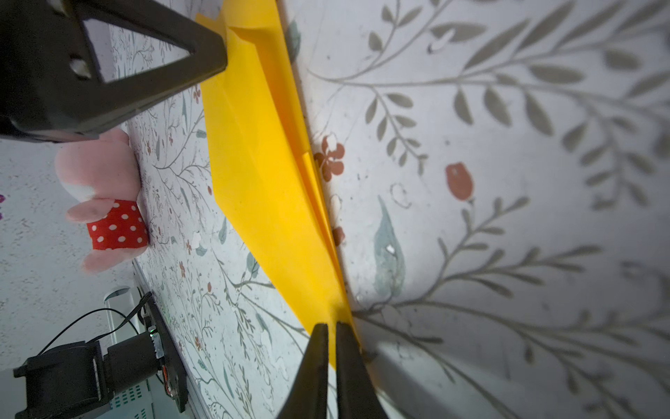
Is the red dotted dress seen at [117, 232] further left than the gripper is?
yes
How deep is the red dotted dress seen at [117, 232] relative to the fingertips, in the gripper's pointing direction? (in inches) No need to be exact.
9
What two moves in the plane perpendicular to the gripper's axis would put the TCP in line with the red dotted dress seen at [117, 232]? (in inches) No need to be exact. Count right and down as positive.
(-12, 4)
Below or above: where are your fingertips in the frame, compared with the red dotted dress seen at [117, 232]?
below
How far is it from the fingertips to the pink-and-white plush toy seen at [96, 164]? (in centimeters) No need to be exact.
41
